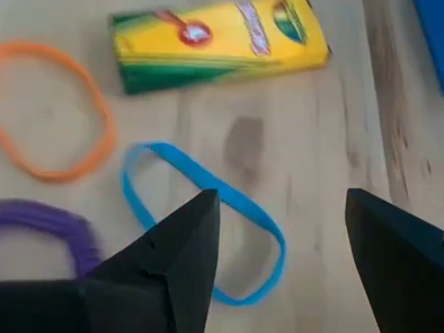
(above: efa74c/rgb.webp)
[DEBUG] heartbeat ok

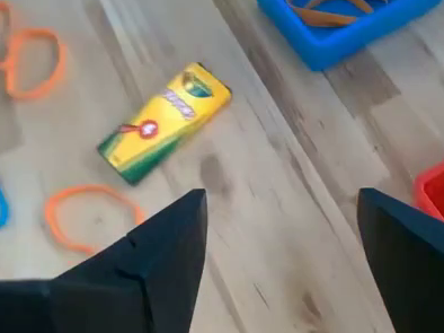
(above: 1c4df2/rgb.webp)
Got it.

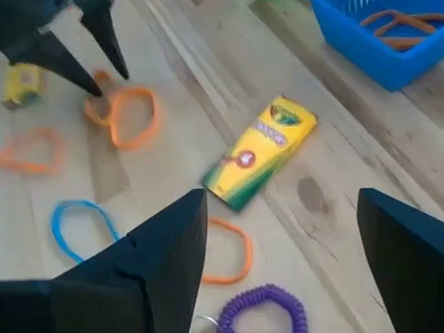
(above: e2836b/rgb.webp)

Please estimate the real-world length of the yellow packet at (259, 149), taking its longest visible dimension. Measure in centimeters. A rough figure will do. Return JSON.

{"result_cm": 10}

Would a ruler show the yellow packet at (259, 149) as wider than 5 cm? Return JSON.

{"result": false}

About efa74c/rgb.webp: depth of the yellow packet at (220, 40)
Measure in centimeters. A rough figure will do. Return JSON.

{"result_cm": 17}

